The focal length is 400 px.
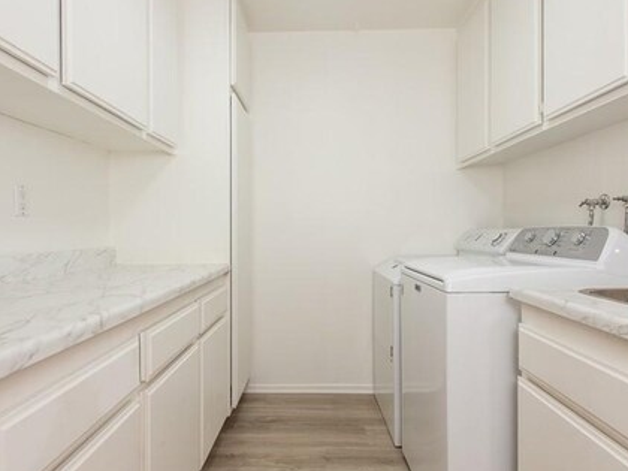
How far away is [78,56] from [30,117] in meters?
0.38

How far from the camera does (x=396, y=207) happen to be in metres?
2.61

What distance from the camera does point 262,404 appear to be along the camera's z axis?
2.41 m

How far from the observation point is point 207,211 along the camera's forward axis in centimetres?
202

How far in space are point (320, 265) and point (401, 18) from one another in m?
1.61

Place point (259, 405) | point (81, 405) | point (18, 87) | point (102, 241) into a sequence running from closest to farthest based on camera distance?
point (81, 405), point (18, 87), point (102, 241), point (259, 405)

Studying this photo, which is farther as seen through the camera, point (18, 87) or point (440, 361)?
point (440, 361)

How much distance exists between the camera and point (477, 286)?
126cm

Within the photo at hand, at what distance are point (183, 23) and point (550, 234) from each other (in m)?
2.00

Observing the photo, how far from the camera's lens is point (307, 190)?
2.60m

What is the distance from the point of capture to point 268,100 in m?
2.60

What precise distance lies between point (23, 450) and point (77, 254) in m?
1.24

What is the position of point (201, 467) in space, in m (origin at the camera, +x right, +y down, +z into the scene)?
(-0.44, 0.90, 1.55)

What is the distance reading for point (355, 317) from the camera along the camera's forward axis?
2598mm

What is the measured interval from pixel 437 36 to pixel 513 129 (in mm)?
1155

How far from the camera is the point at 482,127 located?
2134 millimetres

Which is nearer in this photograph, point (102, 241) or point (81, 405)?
point (81, 405)

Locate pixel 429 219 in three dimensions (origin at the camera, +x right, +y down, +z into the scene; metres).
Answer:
(0.75, -0.11, 2.60)

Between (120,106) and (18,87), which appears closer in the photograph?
(18,87)

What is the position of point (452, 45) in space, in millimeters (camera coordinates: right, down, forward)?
(895, -1230, 2585)

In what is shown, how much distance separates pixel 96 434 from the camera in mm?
837

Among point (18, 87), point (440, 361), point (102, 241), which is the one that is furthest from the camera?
point (102, 241)

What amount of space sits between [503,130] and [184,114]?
1560 millimetres
